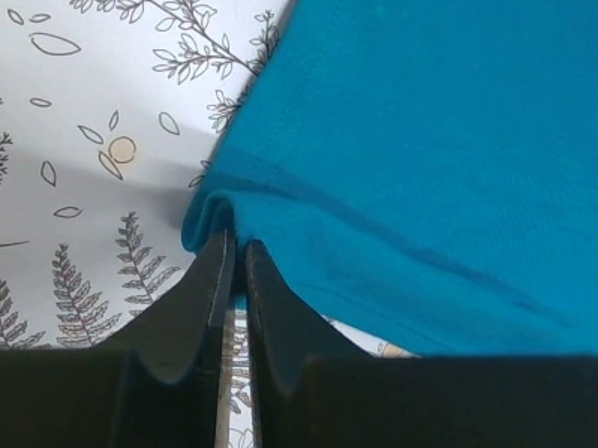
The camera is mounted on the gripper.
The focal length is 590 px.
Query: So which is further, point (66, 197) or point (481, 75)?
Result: Point (481, 75).
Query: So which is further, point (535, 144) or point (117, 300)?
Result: Point (535, 144).
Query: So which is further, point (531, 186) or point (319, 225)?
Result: Point (531, 186).
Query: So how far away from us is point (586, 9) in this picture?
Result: Approx. 22.6 cm.
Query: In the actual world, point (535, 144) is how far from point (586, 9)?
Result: Approx. 5.4 cm.
